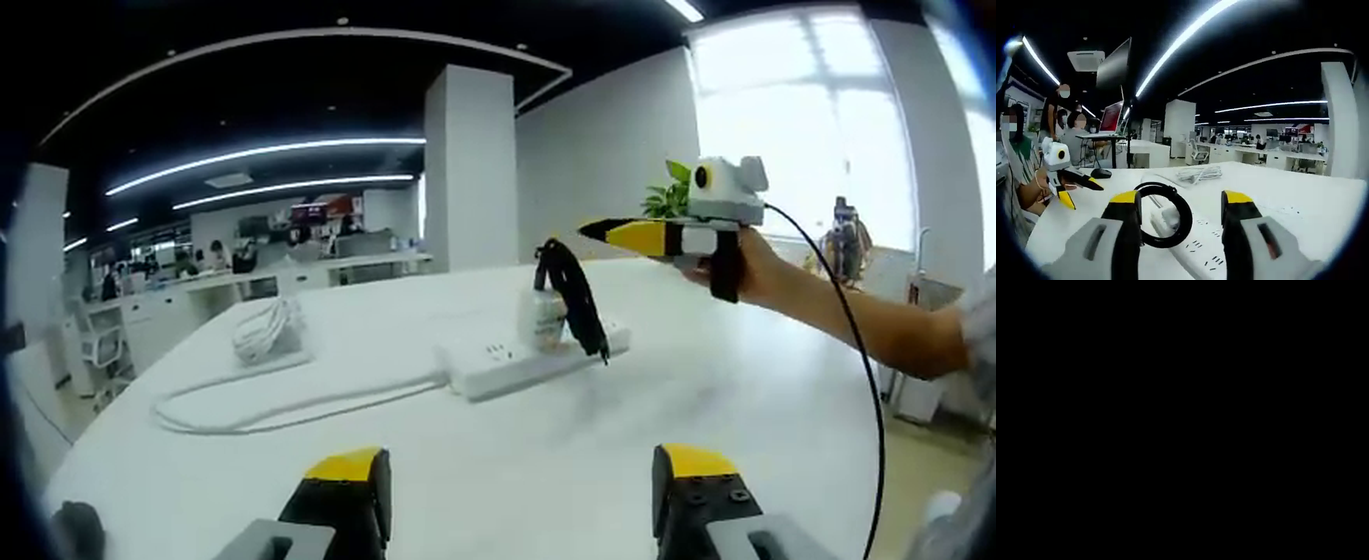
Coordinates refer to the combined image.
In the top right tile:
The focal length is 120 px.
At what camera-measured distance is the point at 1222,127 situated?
16.798ft

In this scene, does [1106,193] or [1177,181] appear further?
[1177,181]

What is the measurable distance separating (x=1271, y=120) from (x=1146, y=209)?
558.3 centimetres

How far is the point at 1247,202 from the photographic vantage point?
7.9 cm

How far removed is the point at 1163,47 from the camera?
211.0 cm

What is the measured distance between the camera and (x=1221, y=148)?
9.372ft

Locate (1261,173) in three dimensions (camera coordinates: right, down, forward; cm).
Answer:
(48.2, 20.5, 60.6)

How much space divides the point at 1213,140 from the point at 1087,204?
14.696ft

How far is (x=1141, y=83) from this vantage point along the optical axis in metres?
3.700

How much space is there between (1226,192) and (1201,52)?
2965mm

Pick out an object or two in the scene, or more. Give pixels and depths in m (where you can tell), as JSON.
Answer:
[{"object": "charger", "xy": [1169, 217], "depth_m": 0.152}, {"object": "laptop", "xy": [1111, 116], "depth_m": 0.831}, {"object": "black mouse", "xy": [1102, 172], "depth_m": 0.430}, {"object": "strip", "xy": [1200, 250]}]

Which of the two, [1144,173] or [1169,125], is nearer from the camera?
[1144,173]

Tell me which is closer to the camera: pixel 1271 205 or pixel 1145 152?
pixel 1271 205

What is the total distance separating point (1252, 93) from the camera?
3634mm

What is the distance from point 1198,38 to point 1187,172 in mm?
2508

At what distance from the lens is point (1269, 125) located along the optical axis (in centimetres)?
423.9

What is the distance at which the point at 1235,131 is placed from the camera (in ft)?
16.223

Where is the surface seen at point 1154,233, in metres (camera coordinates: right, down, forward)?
(-0.054, 0.183, 0.183)
